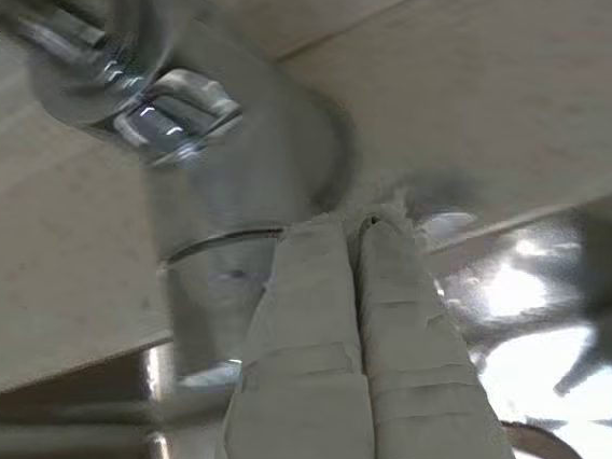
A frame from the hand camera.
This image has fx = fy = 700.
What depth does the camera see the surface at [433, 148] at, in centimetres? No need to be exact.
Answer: Its depth is about 25cm.
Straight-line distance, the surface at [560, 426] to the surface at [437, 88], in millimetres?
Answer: They're about 244mm apart.
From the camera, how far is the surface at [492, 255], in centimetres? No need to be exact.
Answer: 27cm.
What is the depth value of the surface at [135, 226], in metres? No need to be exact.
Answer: Roughly 0.31m.
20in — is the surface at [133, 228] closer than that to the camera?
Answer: yep
